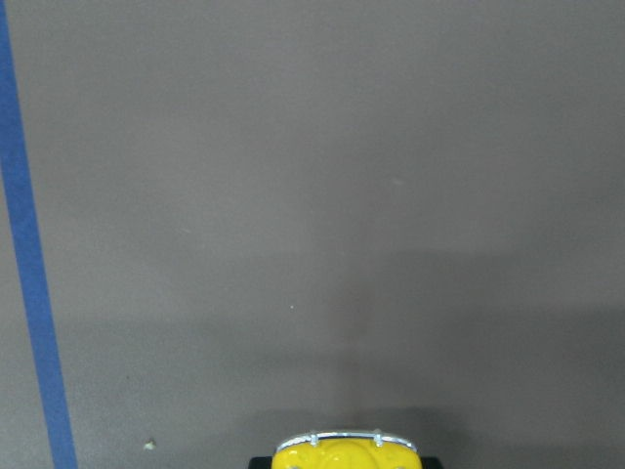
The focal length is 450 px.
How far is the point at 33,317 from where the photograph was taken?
0.583ft

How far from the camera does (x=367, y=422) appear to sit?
0.193 m

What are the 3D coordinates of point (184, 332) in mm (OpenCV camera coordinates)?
(-51, 38, 181)

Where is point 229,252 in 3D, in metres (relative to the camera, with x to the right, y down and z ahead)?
(-0.031, 0.006, 0.172)

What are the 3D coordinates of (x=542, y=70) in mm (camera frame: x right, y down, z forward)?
(79, -57, 156)

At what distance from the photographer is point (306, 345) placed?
0.183m

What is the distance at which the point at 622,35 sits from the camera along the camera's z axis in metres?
0.154

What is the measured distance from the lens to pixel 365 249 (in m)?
0.173

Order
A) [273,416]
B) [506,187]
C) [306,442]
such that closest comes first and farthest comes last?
[306,442] → [506,187] → [273,416]

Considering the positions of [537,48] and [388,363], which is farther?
[388,363]

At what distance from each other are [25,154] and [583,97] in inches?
7.81

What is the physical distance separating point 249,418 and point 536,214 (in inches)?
5.57

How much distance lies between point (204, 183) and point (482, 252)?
0.354 ft

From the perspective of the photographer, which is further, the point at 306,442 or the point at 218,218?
the point at 218,218

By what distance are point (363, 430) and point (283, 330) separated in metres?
0.058

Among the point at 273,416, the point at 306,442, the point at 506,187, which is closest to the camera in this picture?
the point at 306,442

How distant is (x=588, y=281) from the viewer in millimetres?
178

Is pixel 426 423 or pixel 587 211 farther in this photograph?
pixel 426 423

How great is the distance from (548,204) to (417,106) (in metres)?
0.062

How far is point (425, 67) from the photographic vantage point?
0.156 metres

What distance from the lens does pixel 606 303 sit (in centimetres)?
18.0

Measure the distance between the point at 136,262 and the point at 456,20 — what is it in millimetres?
143

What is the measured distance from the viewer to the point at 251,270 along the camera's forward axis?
0.174 meters
